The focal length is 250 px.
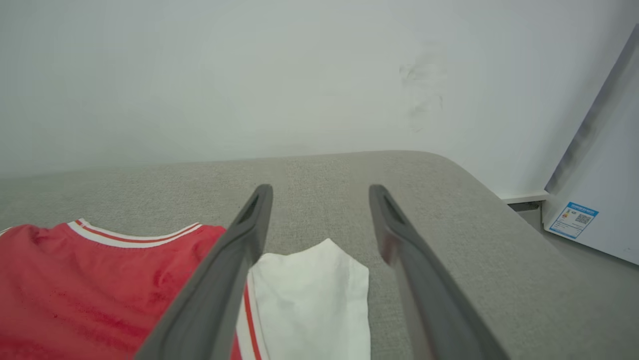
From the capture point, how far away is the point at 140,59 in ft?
1.47

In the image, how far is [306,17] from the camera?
449 millimetres

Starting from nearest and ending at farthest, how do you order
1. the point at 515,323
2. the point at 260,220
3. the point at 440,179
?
the point at 260,220 → the point at 515,323 → the point at 440,179

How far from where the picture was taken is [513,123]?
0.62 metres

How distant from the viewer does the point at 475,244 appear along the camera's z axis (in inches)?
10.25

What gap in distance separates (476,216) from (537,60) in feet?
1.66

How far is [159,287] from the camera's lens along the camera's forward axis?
0.665ft

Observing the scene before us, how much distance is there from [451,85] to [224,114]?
0.51m

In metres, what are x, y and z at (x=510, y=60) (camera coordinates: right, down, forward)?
(0.434, -0.265, 0.534)

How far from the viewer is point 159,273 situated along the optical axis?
0.704 ft

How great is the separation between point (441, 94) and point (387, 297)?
0.51 metres

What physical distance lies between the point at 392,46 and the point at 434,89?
0.14 meters

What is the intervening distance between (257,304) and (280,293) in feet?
0.07

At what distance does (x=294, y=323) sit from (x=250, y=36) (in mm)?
476

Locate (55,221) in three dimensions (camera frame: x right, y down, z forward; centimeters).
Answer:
(-31.2, 5.1, 27.4)

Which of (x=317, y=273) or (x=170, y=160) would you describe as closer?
(x=317, y=273)

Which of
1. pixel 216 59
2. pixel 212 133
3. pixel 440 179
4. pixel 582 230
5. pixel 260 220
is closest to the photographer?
pixel 260 220

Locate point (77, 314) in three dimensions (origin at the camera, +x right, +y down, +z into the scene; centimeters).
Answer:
(-19.1, 10.8, 18.2)

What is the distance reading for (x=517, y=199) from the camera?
76.1 centimetres

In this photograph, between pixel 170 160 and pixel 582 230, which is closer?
pixel 170 160

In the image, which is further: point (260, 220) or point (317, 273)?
point (317, 273)

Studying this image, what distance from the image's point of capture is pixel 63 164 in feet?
1.75

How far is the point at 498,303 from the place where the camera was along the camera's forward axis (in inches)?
8.09
